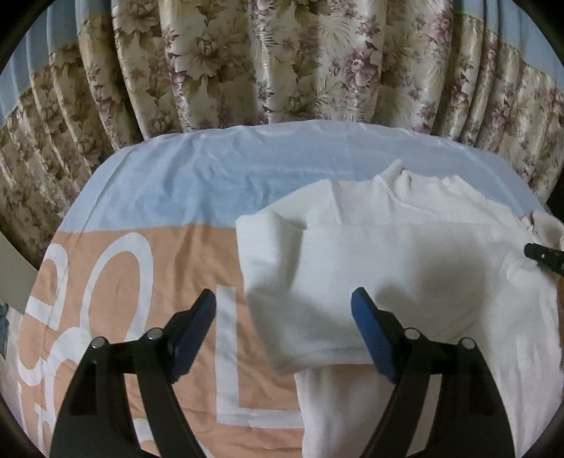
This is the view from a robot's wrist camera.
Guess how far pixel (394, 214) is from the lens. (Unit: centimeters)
Approximately 20.6 centimetres
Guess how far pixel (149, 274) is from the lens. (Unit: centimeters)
Approximately 17.3 centimetres
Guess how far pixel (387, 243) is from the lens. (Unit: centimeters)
Approximately 18.3 centimetres
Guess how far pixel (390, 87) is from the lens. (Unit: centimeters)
Approximately 46.9 centimetres
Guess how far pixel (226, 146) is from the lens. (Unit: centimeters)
Approximately 30.5 centimetres
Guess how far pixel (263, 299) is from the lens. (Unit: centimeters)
Approximately 15.2 centimetres
